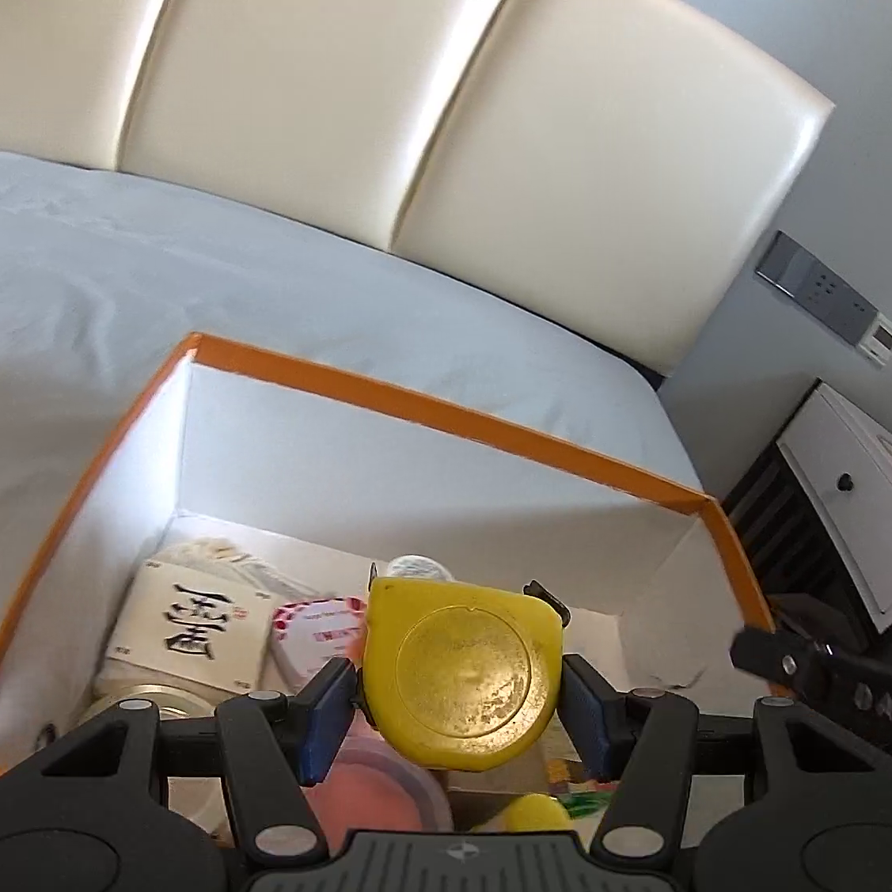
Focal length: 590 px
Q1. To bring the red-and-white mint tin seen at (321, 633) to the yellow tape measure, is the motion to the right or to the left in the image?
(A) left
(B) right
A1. (B) right

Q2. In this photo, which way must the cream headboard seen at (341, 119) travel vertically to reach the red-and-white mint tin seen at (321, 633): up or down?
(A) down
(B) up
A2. (A) down

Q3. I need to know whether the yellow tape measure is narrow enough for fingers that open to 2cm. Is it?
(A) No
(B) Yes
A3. (A) No

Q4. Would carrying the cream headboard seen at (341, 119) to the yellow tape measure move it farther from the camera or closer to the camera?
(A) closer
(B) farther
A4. (A) closer

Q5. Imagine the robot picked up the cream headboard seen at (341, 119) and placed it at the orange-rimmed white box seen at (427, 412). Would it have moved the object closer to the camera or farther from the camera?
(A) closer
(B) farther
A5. (A) closer

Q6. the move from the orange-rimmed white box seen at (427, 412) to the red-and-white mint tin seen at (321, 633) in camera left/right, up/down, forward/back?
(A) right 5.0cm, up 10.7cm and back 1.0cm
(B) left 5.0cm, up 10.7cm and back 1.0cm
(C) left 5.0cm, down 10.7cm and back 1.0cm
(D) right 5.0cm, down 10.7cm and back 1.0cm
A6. (C) left 5.0cm, down 10.7cm and back 1.0cm

